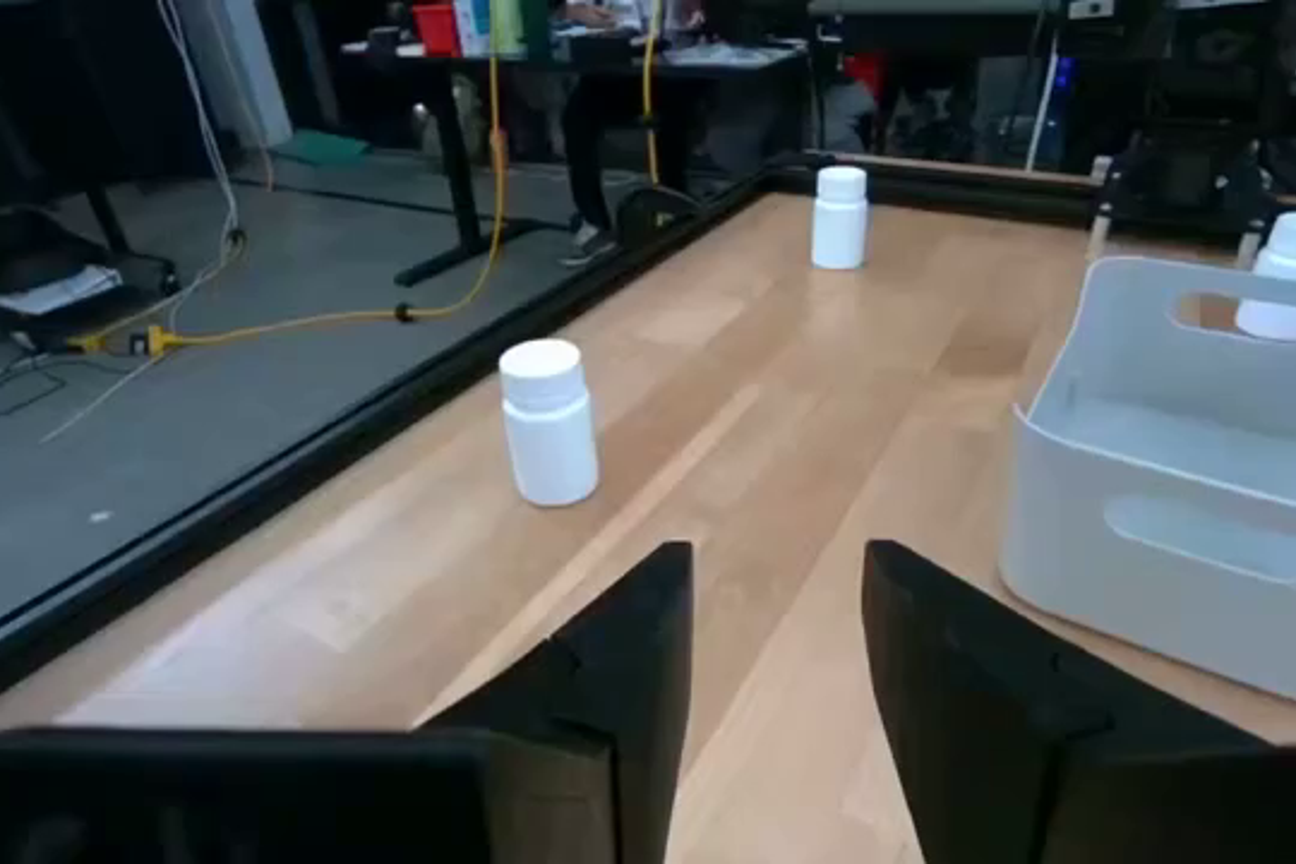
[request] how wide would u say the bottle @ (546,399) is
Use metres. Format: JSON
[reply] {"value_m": 0.038}
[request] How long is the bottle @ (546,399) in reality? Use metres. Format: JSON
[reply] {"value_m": 0.076}
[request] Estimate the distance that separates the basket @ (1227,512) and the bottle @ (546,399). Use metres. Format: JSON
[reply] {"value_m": 0.254}
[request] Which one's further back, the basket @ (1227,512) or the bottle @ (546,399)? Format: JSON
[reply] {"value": "bottle"}
